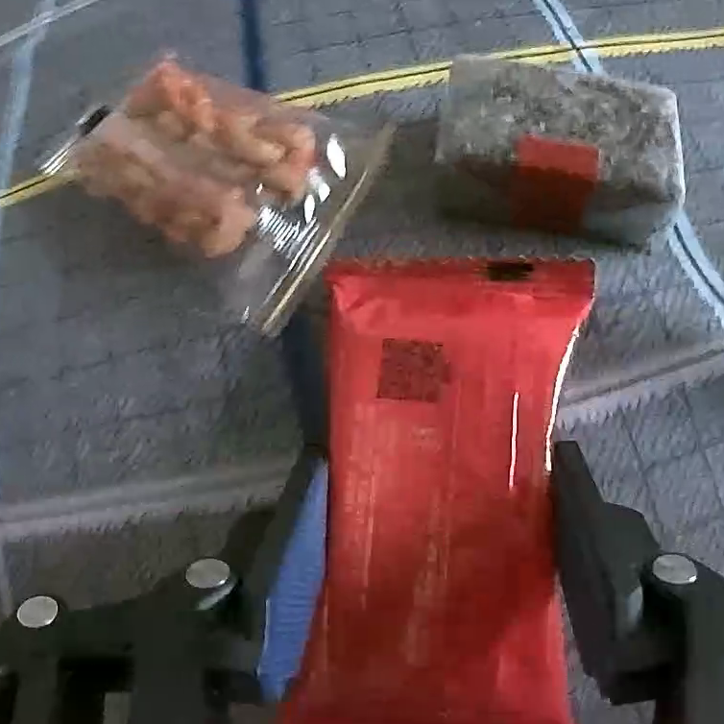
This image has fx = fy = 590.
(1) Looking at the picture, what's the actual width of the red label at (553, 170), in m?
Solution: Just about 0.018 meters.
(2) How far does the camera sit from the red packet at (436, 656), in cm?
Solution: 9.5 centimeters, roughly.
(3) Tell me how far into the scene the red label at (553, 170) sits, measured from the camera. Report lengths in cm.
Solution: The red label at (553, 170) sits about 12.6 centimeters away.
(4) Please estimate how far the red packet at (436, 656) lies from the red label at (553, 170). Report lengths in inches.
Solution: My estimate is 4.0 inches.
